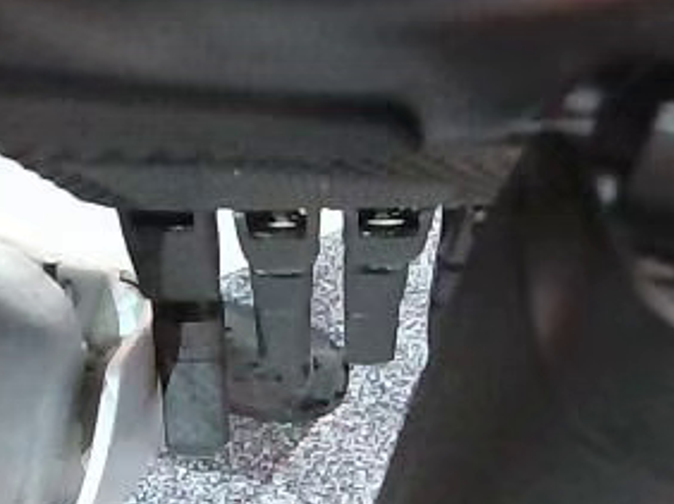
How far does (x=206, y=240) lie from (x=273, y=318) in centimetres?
2.8

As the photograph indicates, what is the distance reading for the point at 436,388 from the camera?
0.068 meters

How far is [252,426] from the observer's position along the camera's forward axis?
494 millimetres

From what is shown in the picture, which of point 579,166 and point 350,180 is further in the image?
point 350,180

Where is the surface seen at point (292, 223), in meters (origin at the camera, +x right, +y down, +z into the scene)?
(-0.007, -0.004, 0.126)

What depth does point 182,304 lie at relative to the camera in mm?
138

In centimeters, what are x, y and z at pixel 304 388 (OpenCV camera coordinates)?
(-2.0, 8.9, 46.5)

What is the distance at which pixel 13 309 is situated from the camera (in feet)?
0.433

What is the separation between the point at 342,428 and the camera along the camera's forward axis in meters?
0.499

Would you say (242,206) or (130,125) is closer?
(130,125)

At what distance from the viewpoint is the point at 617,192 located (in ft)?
0.178

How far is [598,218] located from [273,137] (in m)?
0.026

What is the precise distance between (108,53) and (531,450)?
0.141ft

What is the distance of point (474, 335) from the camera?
6.3 centimetres

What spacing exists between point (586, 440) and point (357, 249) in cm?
7.8

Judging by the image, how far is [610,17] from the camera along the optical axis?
5.2 centimetres

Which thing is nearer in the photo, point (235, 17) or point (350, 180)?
point (235, 17)

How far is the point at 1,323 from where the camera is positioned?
12.3 cm

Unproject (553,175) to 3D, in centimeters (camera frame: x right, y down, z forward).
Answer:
(1.7, -0.5, 5.8)

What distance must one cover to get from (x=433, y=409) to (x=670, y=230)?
0.084 ft

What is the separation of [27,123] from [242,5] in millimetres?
22
